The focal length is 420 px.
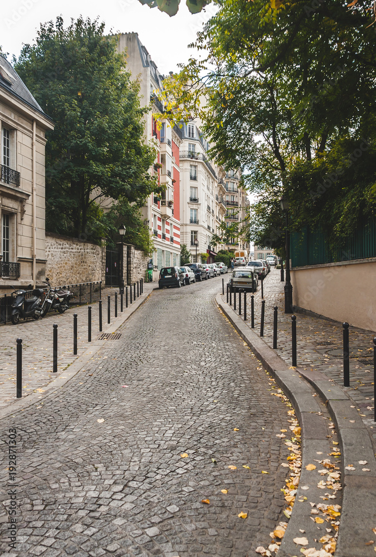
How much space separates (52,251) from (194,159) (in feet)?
143

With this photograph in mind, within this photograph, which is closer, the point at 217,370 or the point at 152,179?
the point at 217,370

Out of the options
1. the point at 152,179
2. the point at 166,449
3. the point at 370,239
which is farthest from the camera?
the point at 152,179

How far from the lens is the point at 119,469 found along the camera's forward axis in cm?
361

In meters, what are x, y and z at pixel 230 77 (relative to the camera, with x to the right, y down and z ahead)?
(0.90, -4.28, 8.86)

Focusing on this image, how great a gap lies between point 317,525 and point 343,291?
9769 millimetres

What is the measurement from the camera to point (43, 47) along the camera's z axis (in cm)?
2148

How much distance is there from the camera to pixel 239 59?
9.70 m

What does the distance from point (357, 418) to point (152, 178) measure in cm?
2286

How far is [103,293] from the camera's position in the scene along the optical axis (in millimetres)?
23797

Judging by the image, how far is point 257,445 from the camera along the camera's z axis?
4.18m

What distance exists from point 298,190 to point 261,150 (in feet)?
20.5

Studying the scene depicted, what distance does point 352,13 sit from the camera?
6.93m

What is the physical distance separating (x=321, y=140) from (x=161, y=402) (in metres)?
13.8

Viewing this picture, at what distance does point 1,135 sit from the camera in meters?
15.5

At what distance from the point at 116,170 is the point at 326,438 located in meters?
19.7

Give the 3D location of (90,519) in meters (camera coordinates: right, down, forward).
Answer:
(-0.67, 1.66, 2.86)

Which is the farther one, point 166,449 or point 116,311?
point 116,311

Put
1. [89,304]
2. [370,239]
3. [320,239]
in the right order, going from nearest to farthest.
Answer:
[370,239] → [320,239] → [89,304]

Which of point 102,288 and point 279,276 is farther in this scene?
point 279,276

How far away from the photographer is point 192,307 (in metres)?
17.9

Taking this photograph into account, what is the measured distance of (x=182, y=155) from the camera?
5894 centimetres

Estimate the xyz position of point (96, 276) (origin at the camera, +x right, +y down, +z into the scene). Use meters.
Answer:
(-5.43, -0.12, 24.58)
